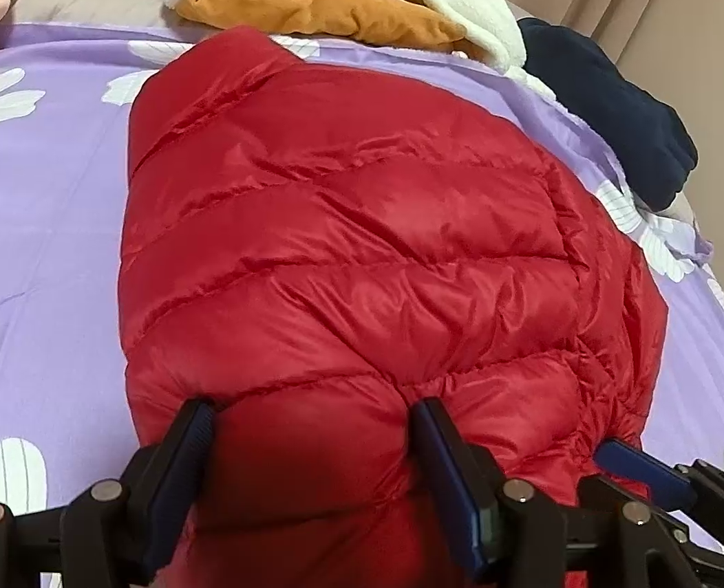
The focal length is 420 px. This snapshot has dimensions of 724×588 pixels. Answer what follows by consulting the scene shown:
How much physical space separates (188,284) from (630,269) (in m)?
0.171

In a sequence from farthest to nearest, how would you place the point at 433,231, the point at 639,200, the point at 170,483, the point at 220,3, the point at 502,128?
the point at 639,200 → the point at 220,3 → the point at 502,128 → the point at 433,231 → the point at 170,483

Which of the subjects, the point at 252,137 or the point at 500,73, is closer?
the point at 252,137

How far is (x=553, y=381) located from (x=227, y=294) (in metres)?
0.099

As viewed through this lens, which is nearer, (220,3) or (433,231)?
(433,231)

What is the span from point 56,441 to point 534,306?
18.1 centimetres

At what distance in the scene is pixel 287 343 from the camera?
3.94 inches

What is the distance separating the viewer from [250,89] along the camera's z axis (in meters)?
0.140

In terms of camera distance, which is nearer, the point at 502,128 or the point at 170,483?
the point at 170,483

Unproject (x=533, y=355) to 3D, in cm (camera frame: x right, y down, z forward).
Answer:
(5.4, 1.9, 12.5)

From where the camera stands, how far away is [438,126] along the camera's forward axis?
13.7 cm

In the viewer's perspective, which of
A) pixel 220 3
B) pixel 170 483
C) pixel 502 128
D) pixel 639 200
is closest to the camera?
pixel 170 483

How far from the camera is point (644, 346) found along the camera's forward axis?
149mm

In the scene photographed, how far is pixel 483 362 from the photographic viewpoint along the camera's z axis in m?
0.118

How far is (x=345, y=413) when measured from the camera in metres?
0.096

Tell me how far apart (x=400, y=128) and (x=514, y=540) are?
119 millimetres

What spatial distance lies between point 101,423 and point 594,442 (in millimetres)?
189

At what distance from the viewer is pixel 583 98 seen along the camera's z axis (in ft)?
1.437

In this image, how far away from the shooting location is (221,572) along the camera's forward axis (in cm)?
8.5

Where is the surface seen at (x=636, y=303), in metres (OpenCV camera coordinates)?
(0.117, 0.003, 0.153)

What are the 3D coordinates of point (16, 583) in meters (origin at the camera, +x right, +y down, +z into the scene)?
(-0.058, 0.051, 0.042)

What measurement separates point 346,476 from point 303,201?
0.237 feet

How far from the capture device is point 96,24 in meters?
0.289
